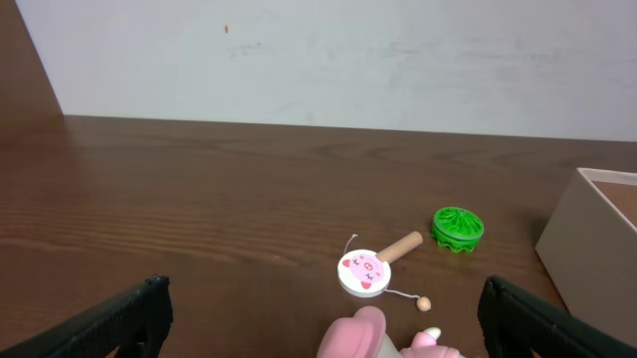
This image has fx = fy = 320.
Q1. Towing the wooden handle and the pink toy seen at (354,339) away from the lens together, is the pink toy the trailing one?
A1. yes

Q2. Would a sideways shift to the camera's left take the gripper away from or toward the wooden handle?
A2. away from

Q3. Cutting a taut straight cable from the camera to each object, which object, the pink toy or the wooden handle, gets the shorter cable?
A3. the pink toy

